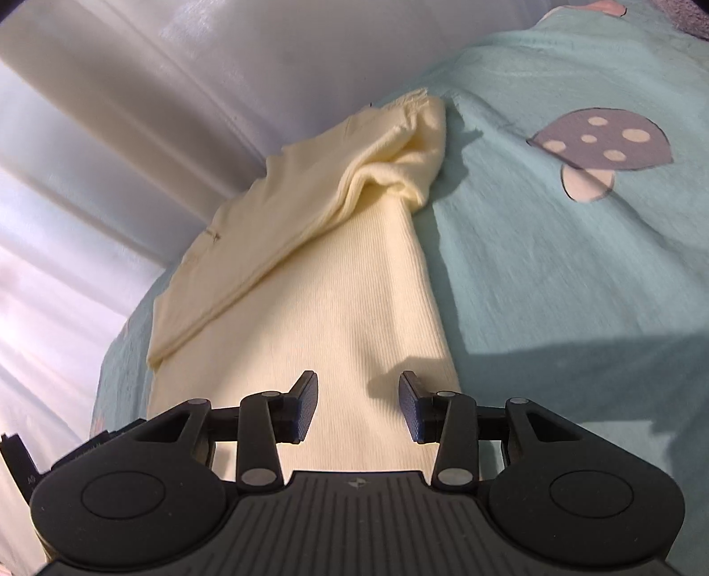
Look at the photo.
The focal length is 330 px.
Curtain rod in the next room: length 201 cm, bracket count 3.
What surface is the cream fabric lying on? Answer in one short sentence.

It is lying on a blue-green cloth printed with mushrooms.

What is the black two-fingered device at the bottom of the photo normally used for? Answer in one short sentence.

It is used for gripping and picking things up.

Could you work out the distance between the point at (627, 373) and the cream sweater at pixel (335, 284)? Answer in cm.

19.2

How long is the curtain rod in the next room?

201 cm

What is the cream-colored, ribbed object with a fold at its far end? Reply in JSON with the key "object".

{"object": "piece of folded fabric, possibly a garment"}

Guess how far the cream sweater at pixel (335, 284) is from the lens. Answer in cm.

24.0

